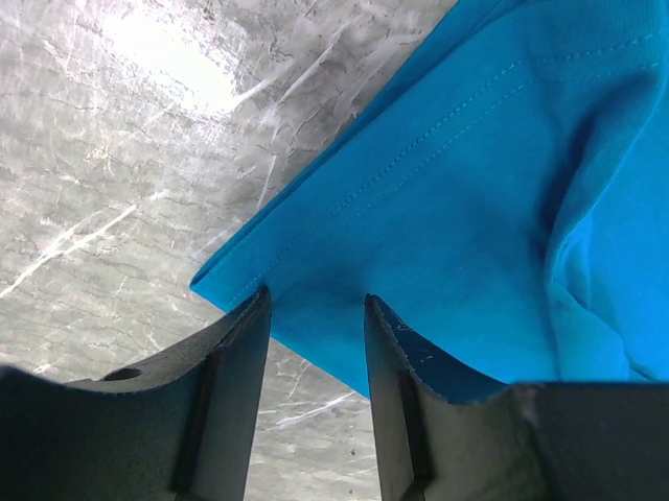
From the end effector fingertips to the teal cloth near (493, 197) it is 71mm.
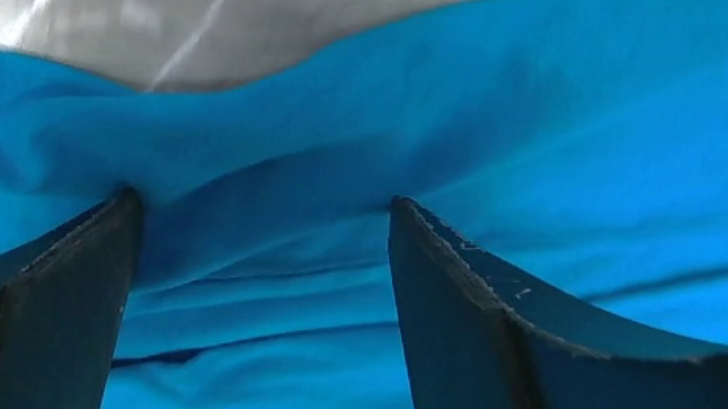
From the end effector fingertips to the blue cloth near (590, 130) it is 90mm.
